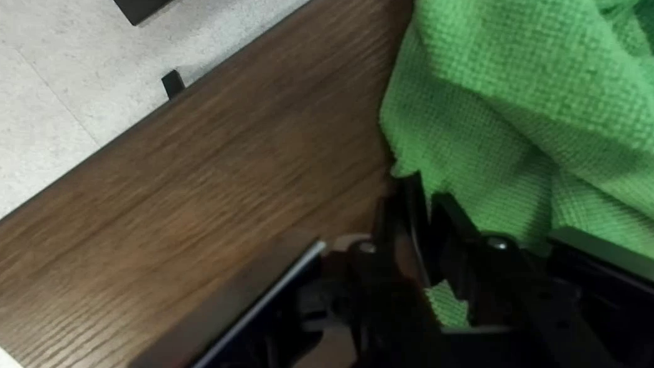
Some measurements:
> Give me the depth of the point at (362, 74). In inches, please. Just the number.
6.1
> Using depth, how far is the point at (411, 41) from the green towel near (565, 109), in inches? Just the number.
2.1
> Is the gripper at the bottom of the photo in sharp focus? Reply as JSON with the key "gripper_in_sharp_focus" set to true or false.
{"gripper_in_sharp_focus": false}
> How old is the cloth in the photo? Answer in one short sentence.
The photo can't show how old the cloth is.
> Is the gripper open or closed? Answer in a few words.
Closed, or nearly closed.
